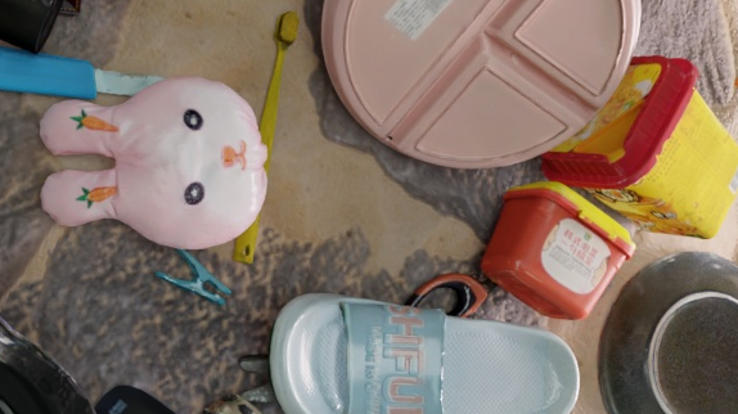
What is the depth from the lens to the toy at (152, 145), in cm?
82.2
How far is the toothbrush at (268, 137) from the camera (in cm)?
86.4
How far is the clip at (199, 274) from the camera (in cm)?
83.9
